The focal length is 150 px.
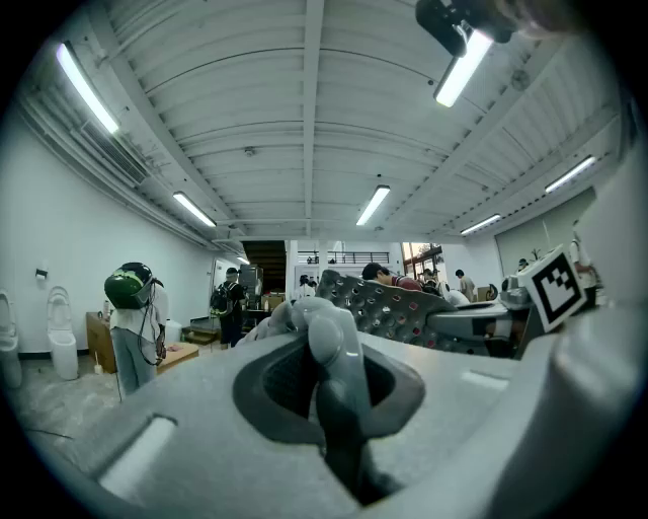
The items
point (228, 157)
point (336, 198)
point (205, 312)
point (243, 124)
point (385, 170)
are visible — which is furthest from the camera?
point (205, 312)

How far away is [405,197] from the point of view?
2.602 meters

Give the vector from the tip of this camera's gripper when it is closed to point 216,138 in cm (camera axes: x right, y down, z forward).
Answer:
(-125.6, -141.5, 115.6)

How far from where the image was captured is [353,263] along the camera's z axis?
430.5 centimetres

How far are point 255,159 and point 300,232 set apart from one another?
90.90 inches

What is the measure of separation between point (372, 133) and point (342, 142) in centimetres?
35.3

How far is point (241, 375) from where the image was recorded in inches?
1.95

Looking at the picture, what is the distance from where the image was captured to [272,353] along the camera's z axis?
0.067m

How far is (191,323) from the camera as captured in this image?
3.022 m

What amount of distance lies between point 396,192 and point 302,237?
7.896 ft

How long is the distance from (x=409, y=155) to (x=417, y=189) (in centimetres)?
87.8

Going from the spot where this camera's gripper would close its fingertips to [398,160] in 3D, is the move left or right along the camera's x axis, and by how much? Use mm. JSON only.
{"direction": "right", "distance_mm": 996}

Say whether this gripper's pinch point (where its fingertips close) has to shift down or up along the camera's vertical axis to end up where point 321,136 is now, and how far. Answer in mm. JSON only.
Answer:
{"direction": "up", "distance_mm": 1405}

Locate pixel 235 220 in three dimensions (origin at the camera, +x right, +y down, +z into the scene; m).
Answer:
(-1.867, -0.760, 2.879)

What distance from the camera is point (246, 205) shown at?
267.2cm

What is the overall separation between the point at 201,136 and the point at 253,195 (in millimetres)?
1280

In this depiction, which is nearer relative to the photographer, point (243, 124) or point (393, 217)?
point (243, 124)

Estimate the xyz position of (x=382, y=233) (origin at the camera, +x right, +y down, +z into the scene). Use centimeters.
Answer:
(157.5, -64.3, 404.5)

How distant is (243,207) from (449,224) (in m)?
5.185

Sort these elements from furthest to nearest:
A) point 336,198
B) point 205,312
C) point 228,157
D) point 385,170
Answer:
1. point 205,312
2. point 336,198
3. point 385,170
4. point 228,157

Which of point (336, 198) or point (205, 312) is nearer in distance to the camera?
point (336, 198)

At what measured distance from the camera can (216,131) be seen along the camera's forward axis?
1180 mm

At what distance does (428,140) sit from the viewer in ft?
4.537

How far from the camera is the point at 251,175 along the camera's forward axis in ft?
6.448

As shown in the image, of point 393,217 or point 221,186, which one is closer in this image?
point 221,186

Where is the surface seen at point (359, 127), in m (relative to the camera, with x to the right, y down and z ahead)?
(0.374, -1.395, 1.332)

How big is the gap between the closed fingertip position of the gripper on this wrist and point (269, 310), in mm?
3617
